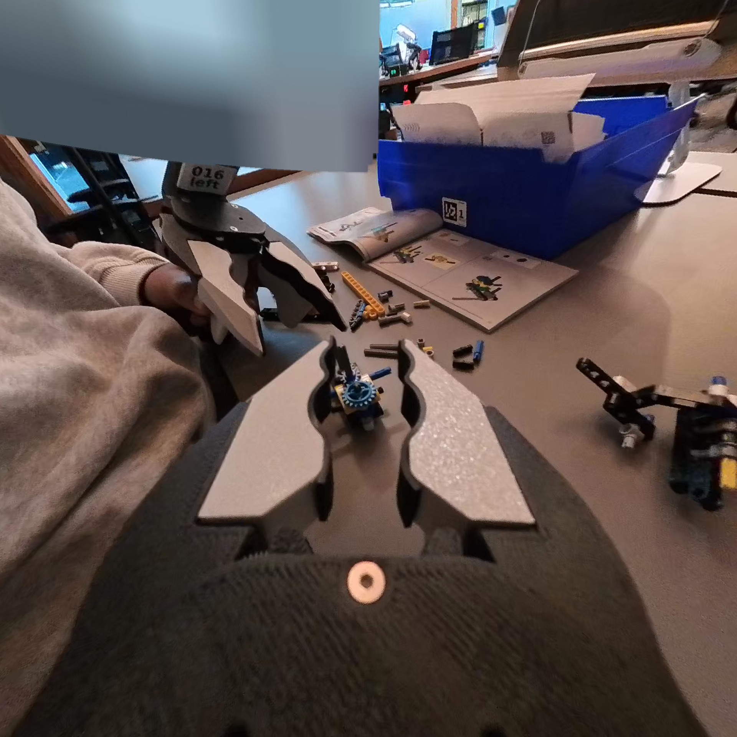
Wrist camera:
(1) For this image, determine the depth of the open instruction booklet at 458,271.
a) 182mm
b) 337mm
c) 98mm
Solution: b
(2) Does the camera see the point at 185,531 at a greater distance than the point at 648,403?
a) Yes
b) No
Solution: b
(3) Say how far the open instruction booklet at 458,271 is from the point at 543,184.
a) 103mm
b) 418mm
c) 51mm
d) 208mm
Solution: a
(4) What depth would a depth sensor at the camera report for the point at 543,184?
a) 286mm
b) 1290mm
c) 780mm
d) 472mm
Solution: a
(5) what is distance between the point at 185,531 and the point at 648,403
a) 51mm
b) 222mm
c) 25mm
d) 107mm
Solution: b
